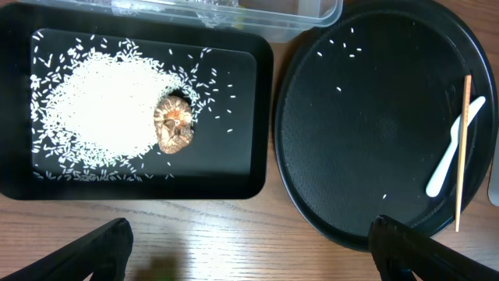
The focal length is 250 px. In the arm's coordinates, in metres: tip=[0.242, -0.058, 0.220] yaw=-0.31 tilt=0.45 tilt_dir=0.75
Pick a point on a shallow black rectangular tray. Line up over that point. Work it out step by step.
Shallow black rectangular tray: pixel (219, 168)
Going straight down, the gripper lands at: (208, 155)
Offset right in the picture ≈ 0.014 m
Offset up in the picture ≈ -0.018 m
Picture right, in the arm's axes = (cos(yaw), sin(yaw)) = (cos(-0.31), sin(-0.31)) = (0.952, -0.305)
Picture up, in the arm's axes = (-sin(yaw), cos(yaw)) = (0.305, 0.952)
Move = offset right × picture right + offset up × picture up = 0.014 × (0.952, -0.305) + (-0.018) × (0.305, 0.952) = (0.008, -0.021) m
New position = tip + move = (0.242, -0.058) + (0.008, -0.021) = (0.250, -0.079) m
Distance to move = √(0.008² + (-0.021)²) = 0.022 m
Lined up before moving (within 0.02 m)? 0.022 ≥ 0.02, so no
